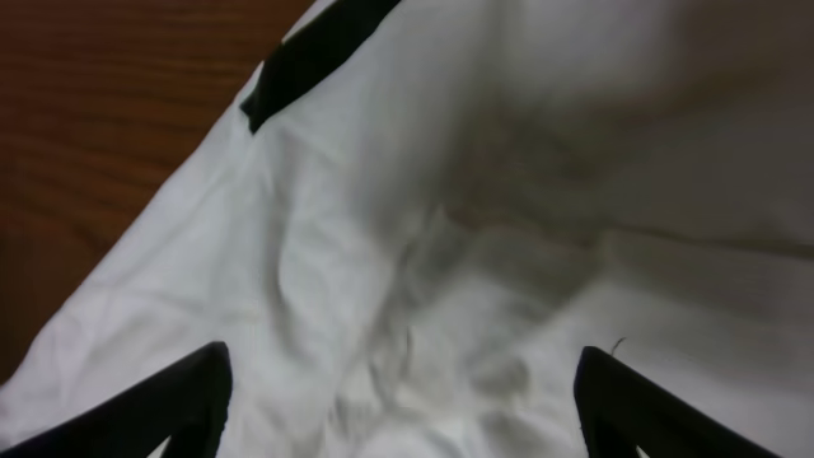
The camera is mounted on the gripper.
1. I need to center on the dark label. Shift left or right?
Left.
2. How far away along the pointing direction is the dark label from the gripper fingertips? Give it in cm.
10.6cm.
